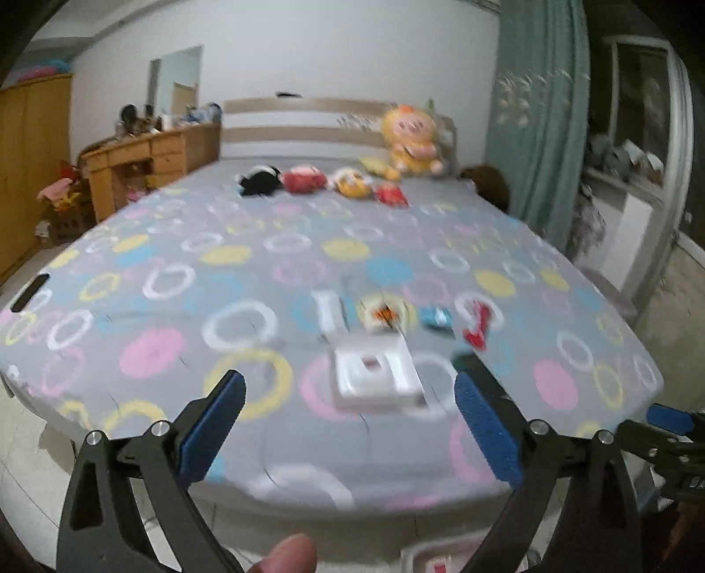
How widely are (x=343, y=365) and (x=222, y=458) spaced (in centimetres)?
18.3

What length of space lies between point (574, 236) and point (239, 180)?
167.3 centimetres

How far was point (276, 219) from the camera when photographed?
2.426 feet

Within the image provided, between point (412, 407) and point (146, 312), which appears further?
point (146, 312)

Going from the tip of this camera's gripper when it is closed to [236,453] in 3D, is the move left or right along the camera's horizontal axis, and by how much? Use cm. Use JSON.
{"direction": "left", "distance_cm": 11.1}

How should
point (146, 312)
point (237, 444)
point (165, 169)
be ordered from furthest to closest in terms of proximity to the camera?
point (165, 169) → point (146, 312) → point (237, 444)

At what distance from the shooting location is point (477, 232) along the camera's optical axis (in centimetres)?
84.6

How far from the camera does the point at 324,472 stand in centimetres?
21.7

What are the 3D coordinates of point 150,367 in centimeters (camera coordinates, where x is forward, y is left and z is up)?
(27.4, 26.1, -9.3)

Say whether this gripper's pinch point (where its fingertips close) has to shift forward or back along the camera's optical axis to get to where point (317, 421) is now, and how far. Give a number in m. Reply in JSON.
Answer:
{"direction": "forward", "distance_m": 0.130}

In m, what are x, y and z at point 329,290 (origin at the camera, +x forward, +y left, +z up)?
(0.468, 0.036, 0.010)

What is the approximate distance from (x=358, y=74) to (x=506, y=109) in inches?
44.47

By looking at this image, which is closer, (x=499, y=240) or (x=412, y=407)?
(x=412, y=407)

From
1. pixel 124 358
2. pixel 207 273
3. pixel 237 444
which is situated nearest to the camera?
pixel 237 444

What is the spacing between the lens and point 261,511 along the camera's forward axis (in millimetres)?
185

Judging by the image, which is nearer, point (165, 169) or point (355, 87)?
point (165, 169)

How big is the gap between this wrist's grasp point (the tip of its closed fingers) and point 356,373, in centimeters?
19.2

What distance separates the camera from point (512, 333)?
0.420 metres

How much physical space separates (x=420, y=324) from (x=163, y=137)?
6.377ft

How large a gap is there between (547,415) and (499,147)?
1967 millimetres

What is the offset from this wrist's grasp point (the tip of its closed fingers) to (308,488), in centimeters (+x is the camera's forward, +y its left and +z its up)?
(7.3, 3.9, -14.4)

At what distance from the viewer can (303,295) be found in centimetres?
44.8

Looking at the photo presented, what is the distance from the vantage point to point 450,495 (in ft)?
0.690

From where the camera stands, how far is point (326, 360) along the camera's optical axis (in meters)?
0.335

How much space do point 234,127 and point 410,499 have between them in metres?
2.292

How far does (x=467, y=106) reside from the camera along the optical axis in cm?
158.6

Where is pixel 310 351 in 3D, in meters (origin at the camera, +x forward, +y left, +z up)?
(0.344, 0.051, -0.072)
